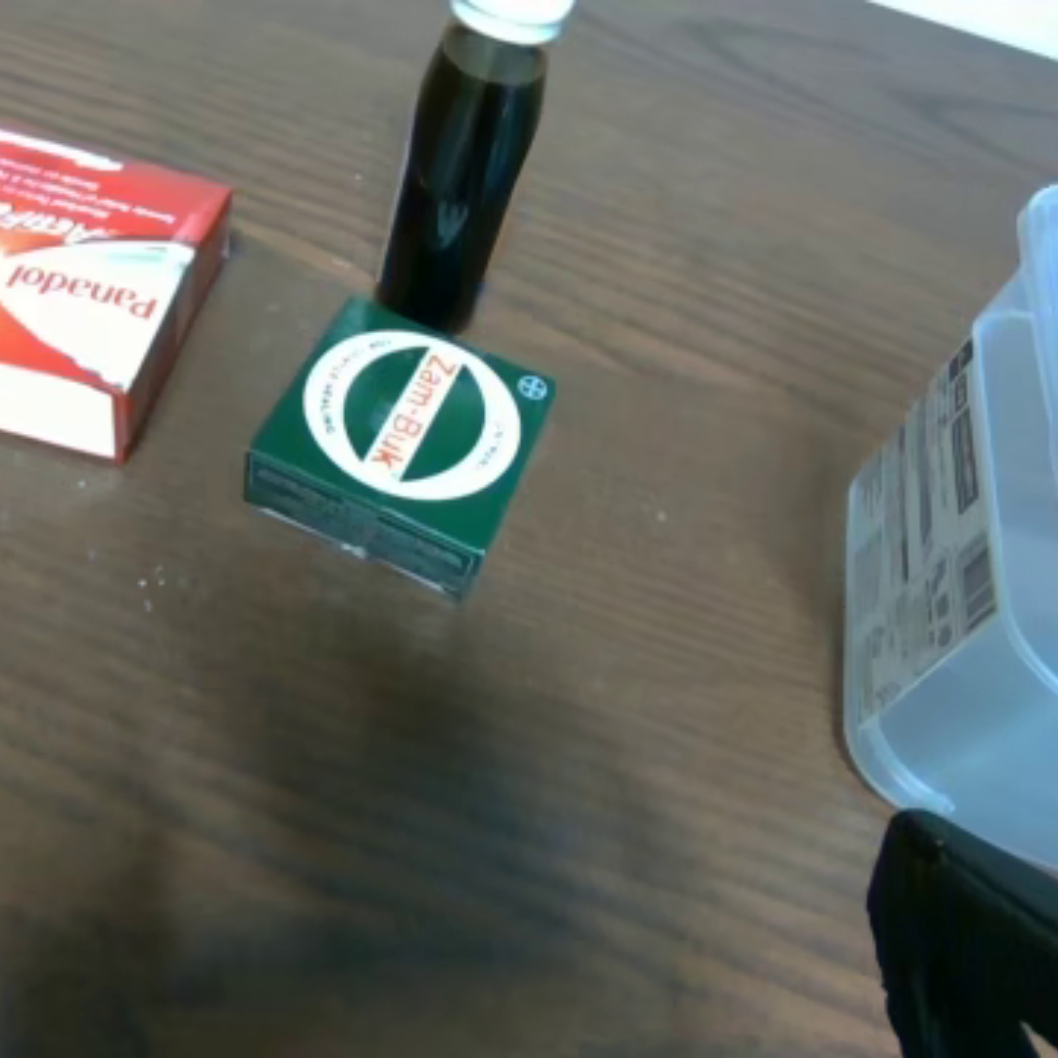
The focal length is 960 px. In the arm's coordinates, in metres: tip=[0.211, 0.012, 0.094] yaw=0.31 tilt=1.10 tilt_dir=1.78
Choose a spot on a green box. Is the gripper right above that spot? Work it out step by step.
Green box: at (395, 442)
Going straight down, the gripper lands at: (278, 1035)
Gap right in the picture: about 0.015 m
Gap up in the picture: about 0.129 m
Picture right, in the arm's axes = (cos(yaw), sin(yaw)) = (cos(0.31), sin(0.31)) = (0.952, 0.305)
Picture up, in the arm's axes = (-sin(yaw), cos(yaw)) = (-0.305, 0.952)
Move = gap right * picture right + gap up * picture up = 0.015 * (0.952, 0.305) + 0.129 * (-0.305, 0.952) = (-0.025, 0.127) m
New position = tip + move = (0.211, 0.012) + (-0.025, 0.127) = (0.186, 0.139) m
Distance to move = sqrt((-0.025)^2 + 0.127^2) = 0.129 m
Lined up (within 0.02 m)? 0.129 >= 0.02, so no
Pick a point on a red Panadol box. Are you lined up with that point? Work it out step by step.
Red Panadol box: at (22, 307)
Going straight down, the gripper lands at: (278, 1035)
Gap right in the picture: about -0.079 m
Gap up in the picture: about 0.152 m
Picture right, in the arm's axes = (cos(yaw), sin(yaw)) = (cos(0.31), sin(0.31)) = (0.952, 0.305)
Picture up, in the arm's axes = (-sin(yaw), cos(yaw)) = (-0.305, 0.952)
Move = gap right * picture right + gap up * picture up = -0.079 * (0.952, 0.305) + 0.152 * (-0.305, 0.952) = (-0.122, 0.121) m
New position = tip + move = (0.211, 0.012) + (-0.122, 0.121) = (0.089, 0.133) m
Distance to move = sqrt((-0.122)^2 + 0.121^2) = 0.172 m
Lined up (within 0.02 m)? 0.172 >= 0.02, so no
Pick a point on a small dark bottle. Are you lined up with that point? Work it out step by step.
Small dark bottle: at (486, 83)
Going straight down, the gripper lands at: (278, 1035)
Gap right in the picture: about 0.026 m
Gap up in the picture: about 0.198 m
Picture right, in the arm's axes = (cos(yaw), sin(yaw)) = (cos(0.31), sin(0.31)) = (0.952, 0.305)
Picture up, in the arm's axes = (-sin(yaw), cos(yaw)) = (-0.305, 0.952)
Move = gap right * picture right + gap up * picture up = 0.026 * (0.952, 0.305) + 0.198 * (-0.305, 0.952) = (-0.036, 0.196) m
New position = tip + move = (0.211, 0.012) + (-0.036, 0.196) = (0.175, 0.208) m
Distance to move = sqrt((-0.036)^2 + 0.196^2) = 0.199 m
Lined up (within 0.02 m)? 0.199 >= 0.02, so no
